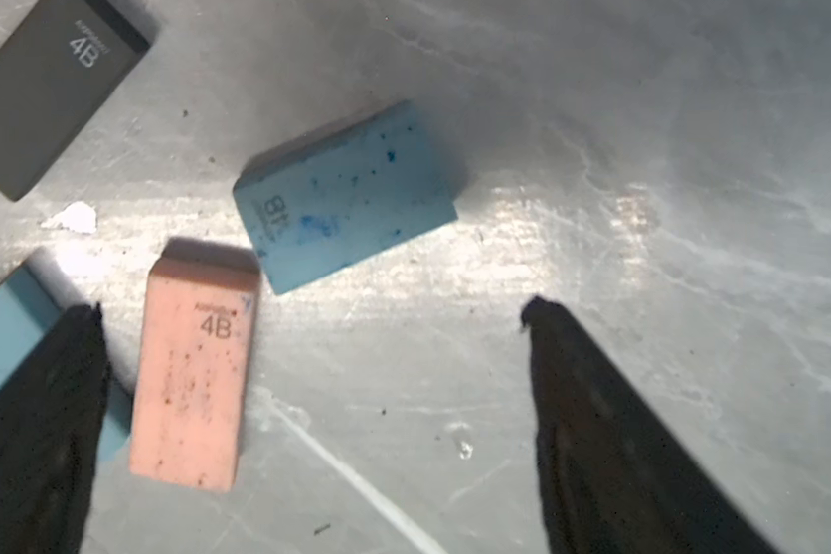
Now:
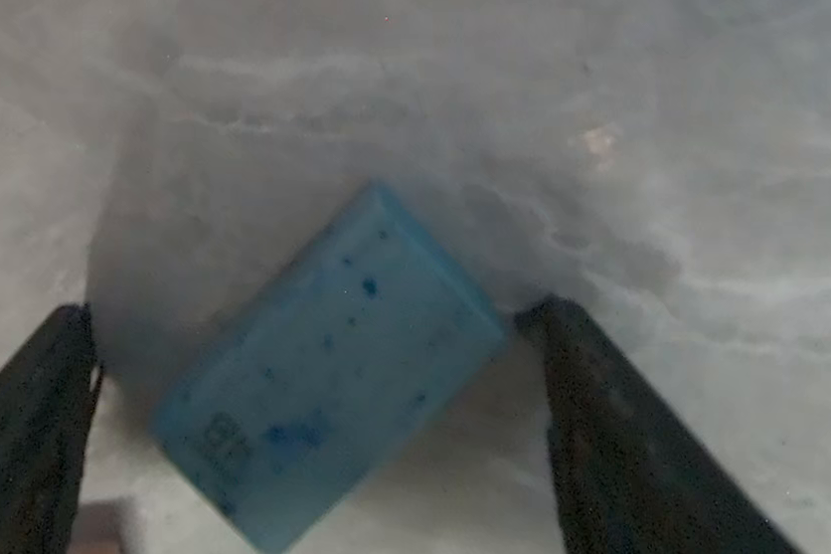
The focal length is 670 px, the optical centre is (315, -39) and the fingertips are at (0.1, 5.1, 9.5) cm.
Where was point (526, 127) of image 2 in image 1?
[591, 103]
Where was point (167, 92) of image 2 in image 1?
[377, 9]
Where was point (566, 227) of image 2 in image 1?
[597, 173]
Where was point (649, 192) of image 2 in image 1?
[655, 169]
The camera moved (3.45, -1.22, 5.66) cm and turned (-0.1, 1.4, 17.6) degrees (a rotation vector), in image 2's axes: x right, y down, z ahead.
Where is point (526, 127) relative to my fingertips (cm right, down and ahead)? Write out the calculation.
Same point in image 1: (591, 103)
Lens distortion: small
Without the rotation = (591, 103) rotated by (0.1, -1.4, -17.6) degrees = (602, 14)
Disparity in y = 14 - 127 = -113 px
Pixels from centre = 14 - (-39) = 53 px
Depth = (focal length * move down - pixels from centre * move ahead) / disparity = (670 * (-1.22) - 53 * 5.66) / (-113) = (-817.4 - 299.98) / (-113) = -1117.38 / (-113) = 9.9 cm
Right of the camera: about 3.1 cm
Down from the camera: about 2.3 cm
From the fingertips = (right, down, depth) - fingertips = (3.1, 2.3, 9.9) - (0.1, 5.1, 9.5) = (3.0, -2.8, 0.4) cm
Between the fingers? no
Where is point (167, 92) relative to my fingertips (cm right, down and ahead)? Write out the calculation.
Same point in image 1: (377, 9)
Lens distortion: small
Without the rotation = (377, 9) rotated by (0.1, -1.4, -17.6) degrees = (372, -11)
Disparity in x = 372 - 167 = 205 px
Pixels from centre = 372 - 315 = 57 px
Depth = (focal length * move right - pixels from centre * move ahead) / disparity = (670 * 3.45 - 57 * 5.66) / 205 = (2311.5 - 322.62) / 205 = 1988.88 / 205 = 9.7 cm
Right of the camera = (x - centre x) * depth / focal length = (167 - 315) * 9.7 / 670 = -2.1 cm
Down from the camera = (y - centre y) * depth / focal length = (92 - (-39)) * 9.7 / 670 = 1.9 cm
From the fingertips = (right, down, depth) - fingertips = (-2.1, 1.9, 9.7) - (0.1, 5.1, 9.5) = (-2.2, -3.2, 0.2) cm
Between the fingers? no
